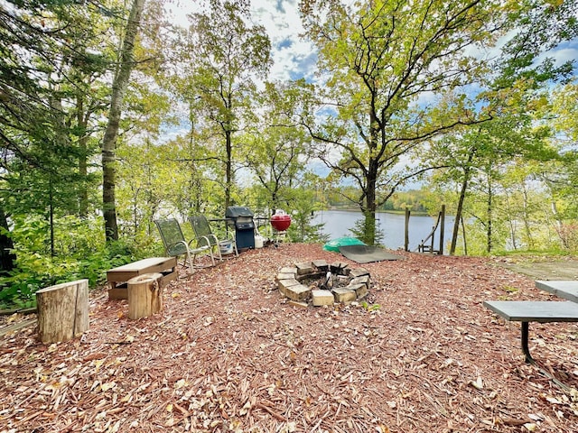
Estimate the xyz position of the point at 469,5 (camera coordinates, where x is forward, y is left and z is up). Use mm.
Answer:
(4488, -3572, 4181)

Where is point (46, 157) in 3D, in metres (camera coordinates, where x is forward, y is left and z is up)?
(2.83, 3.03, 0.74)

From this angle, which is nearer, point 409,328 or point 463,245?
point 409,328

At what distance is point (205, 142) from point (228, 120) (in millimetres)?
2644

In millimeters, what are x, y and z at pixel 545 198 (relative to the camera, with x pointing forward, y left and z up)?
(11484, -13035, 893)

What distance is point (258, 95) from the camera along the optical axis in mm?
7621

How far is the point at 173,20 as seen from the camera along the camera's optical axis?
18.3 feet

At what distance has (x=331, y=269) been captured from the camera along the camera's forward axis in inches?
135

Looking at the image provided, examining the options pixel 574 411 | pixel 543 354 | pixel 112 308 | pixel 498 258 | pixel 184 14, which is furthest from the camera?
pixel 184 14

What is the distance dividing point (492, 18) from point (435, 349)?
692 centimetres

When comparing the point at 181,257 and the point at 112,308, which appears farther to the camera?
the point at 181,257

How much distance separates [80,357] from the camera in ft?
5.85

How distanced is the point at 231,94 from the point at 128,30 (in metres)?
3.11

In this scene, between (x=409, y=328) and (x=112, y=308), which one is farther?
(x=112, y=308)

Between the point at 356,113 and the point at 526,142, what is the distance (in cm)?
460

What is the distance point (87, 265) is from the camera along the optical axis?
11.8 feet

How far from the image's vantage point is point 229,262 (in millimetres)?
4379

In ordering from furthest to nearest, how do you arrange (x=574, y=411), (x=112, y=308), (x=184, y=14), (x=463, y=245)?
(x=463, y=245) > (x=184, y=14) > (x=112, y=308) > (x=574, y=411)

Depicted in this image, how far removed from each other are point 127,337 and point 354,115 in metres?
7.59

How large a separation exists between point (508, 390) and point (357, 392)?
3.06 feet

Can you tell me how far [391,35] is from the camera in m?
5.09

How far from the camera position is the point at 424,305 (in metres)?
2.50

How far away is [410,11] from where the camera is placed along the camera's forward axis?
4.62 meters
